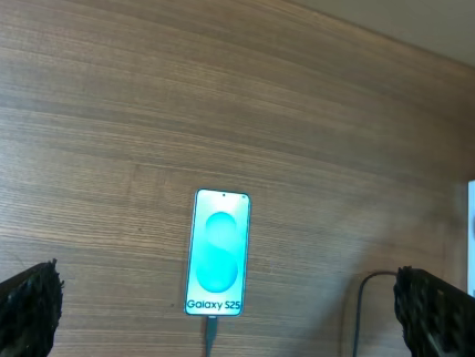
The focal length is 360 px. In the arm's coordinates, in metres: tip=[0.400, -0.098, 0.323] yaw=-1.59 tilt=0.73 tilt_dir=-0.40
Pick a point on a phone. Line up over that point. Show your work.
Phone: at (220, 211)
Where the gripper would land: (139, 246)
Offset right in the image ≈ 0.093 m
Offset up in the image ≈ 0.043 m
Image right, in the arm's axes = (cos(yaw), sin(yaw)) = (cos(-1.59), sin(-1.59)) = (-0.019, -1.000)
Image up, in the arm's axes = (-sin(yaw), cos(yaw)) = (1.000, -0.019)
Move = offset right * image right + offset up * image up = 0.093 * (-0.019, -1.000) + 0.043 * (1.000, -0.019) = (0.041, -0.094) m
Goal = tip + move = (0.400, -0.098) + (0.041, -0.094) = (0.441, -0.192) m
Distance to move = sqrt(0.041^2 + (-0.094)^2) = 0.103 m
Lined up before the move (within 0.02 m)? 0.103 >= 0.02, so no
